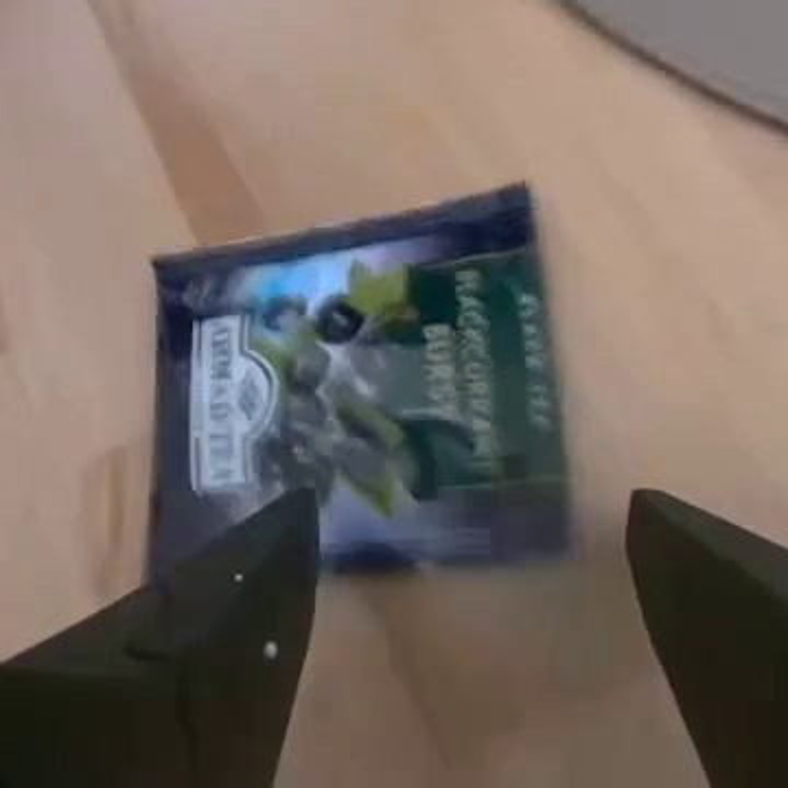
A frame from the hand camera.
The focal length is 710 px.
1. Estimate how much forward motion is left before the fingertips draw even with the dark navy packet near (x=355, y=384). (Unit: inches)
1.0 in
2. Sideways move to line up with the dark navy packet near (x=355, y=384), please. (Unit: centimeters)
2.2 cm left
